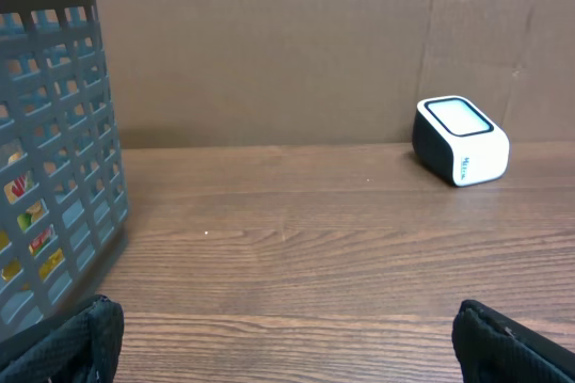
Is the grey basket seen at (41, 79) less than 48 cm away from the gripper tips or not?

yes

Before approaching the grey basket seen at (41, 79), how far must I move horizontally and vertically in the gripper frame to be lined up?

left by 16.6 cm, then up by 3.9 cm

